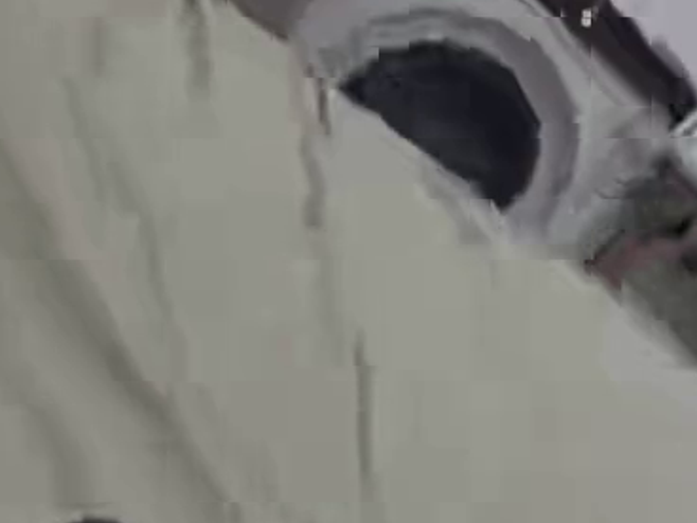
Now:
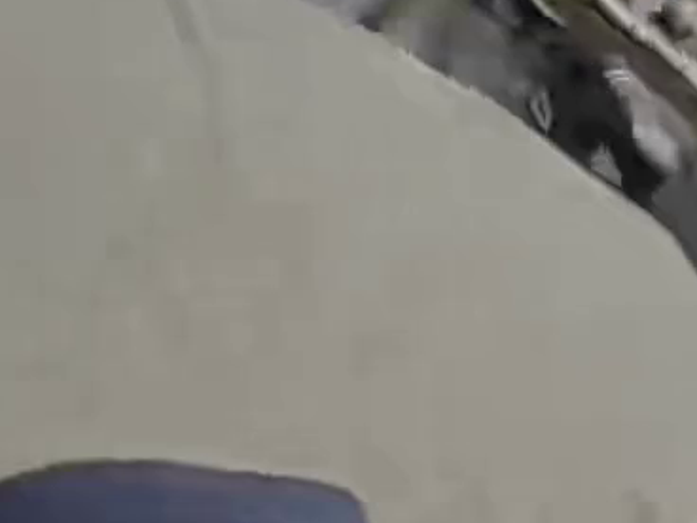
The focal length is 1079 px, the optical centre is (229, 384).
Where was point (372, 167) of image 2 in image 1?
[640, 443]
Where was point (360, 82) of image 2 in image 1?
[617, 352]
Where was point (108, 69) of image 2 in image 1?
[451, 334]
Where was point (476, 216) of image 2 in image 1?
out of view
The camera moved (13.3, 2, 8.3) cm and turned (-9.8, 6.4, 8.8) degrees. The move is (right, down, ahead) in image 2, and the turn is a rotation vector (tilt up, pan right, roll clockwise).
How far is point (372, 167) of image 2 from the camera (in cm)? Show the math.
Same point in image 1: (640, 443)
Lens distortion: too large to triangulate
Estimated depth ~ 82.5 cm
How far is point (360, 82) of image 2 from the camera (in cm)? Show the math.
Same point in image 1: (617, 352)
Lens distortion: too large to triangulate
Estimated depth ~ 100.2 cm
